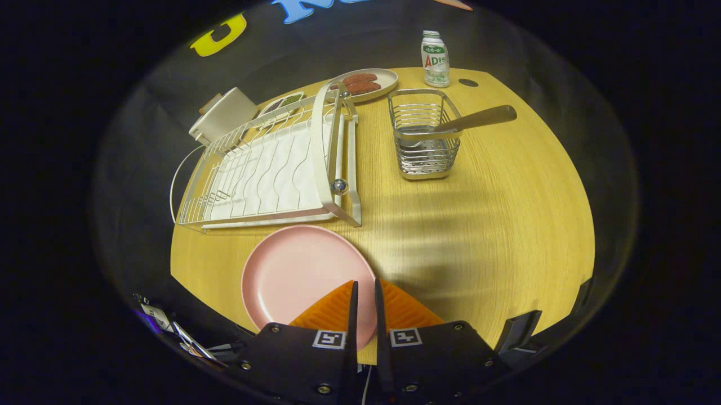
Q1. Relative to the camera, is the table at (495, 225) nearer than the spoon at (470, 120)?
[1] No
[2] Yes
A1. 1

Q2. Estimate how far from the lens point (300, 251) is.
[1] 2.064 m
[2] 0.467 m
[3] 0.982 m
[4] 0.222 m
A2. 4

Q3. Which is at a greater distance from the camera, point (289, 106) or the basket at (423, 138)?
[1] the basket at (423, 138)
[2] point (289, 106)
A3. 2

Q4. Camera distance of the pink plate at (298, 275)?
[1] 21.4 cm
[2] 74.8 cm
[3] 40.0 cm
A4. 1

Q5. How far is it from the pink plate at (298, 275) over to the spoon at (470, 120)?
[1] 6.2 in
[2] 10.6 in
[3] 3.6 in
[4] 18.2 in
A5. 2

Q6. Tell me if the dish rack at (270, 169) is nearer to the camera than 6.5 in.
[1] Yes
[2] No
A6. 2

